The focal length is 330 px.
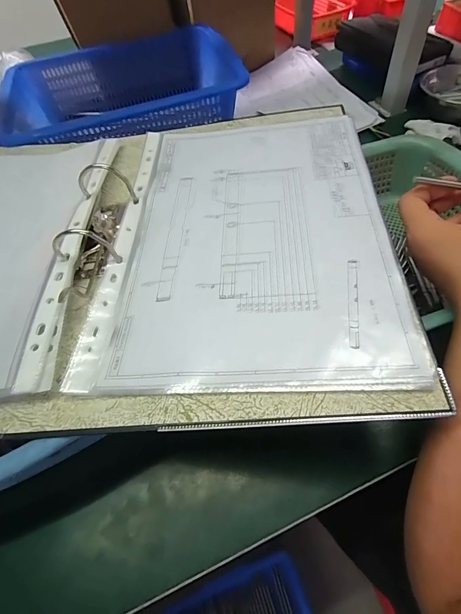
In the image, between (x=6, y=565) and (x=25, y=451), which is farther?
(x=6, y=565)

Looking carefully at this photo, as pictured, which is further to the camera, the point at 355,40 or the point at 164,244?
the point at 355,40

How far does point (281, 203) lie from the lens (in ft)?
0.952

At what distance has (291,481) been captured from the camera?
0.875 ft

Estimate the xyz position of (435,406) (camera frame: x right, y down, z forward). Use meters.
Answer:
(0.122, 0.058, 0.190)

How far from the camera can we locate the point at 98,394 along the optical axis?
22.4 centimetres

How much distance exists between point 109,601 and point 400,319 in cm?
28.3

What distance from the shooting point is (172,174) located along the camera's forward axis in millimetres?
335

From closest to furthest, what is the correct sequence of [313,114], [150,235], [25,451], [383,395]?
[383,395] → [25,451] → [150,235] → [313,114]

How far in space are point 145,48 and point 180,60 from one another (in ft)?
0.195

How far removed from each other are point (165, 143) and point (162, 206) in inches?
4.00

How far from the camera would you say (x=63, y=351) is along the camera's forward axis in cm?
25.4

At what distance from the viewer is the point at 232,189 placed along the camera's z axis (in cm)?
31.0

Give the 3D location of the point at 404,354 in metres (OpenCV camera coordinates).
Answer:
(0.110, 0.030, 0.202)

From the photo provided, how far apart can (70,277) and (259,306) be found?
158 mm

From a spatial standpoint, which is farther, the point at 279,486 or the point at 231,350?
the point at 279,486

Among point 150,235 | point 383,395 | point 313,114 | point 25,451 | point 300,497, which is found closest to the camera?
point 383,395

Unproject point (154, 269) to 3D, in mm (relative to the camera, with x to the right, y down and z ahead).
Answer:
(-62, -32, 271)

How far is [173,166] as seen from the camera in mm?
340

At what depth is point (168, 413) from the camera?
0.213m

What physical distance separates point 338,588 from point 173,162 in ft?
3.036

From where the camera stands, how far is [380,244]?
249 millimetres

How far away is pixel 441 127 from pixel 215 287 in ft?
1.528
